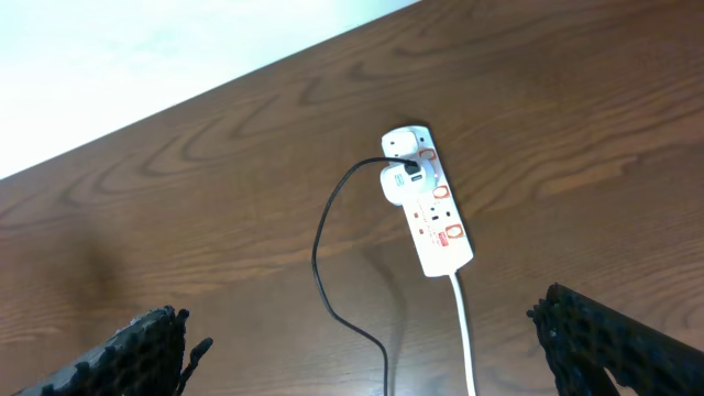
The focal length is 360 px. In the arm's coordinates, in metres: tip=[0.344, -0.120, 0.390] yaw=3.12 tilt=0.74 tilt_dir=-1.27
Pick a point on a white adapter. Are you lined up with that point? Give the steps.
White adapter: at (416, 190)
Where the gripper would land if lowered straight down: (434, 301)
Gap right in the image: about -0.012 m
Gap up in the image: about 0.136 m
Image right, in the arm's axes = (cos(yaw), sin(yaw)) = (cos(3.12), sin(3.12)) = (-1.000, 0.022)
Image up, in the arm's axes = (-sin(yaw), cos(yaw)) = (-0.022, -1.000)
Move = gap right * image right + gap up * image up = -0.012 * (-1.000, 0.022) + 0.136 * (-0.022, -1.000) = (0.009, -0.136) m
Goal = tip + move = (0.344, -0.120) + (0.009, -0.136) = (0.353, -0.256) m
Distance to move = sqrt(0.009^2 + (-0.136)^2) = 0.136 m
Lined up (within 0.02 m)? 0.136 >= 0.02, so no
